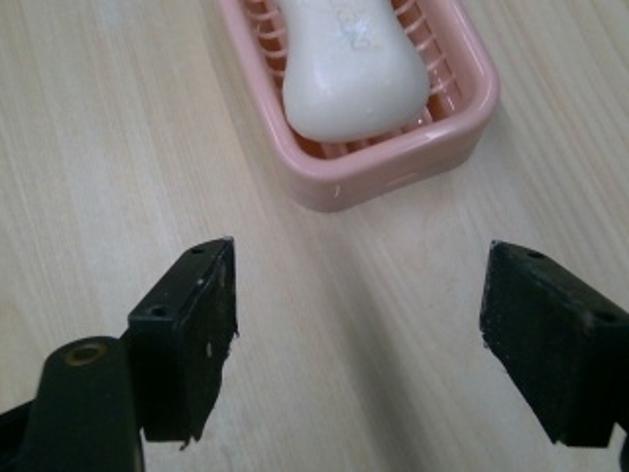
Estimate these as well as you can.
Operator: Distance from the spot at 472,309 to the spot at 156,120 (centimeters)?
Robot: 15.8
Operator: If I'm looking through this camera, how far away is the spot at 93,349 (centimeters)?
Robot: 6.7
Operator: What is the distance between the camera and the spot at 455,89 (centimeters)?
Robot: 16.6
